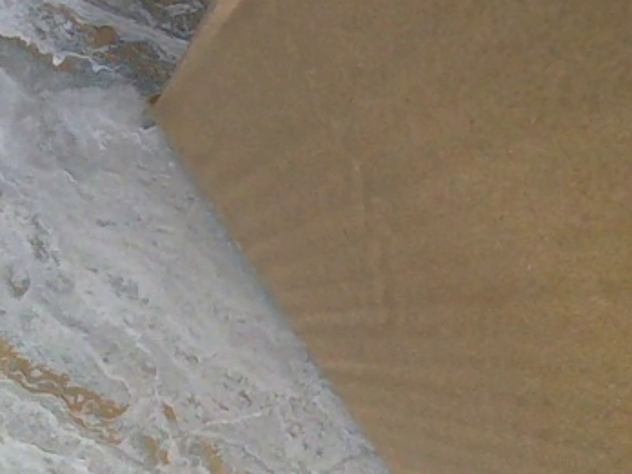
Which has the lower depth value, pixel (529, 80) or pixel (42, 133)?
pixel (529, 80)
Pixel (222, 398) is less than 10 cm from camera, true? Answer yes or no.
no
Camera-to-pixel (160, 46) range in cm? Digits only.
18.6
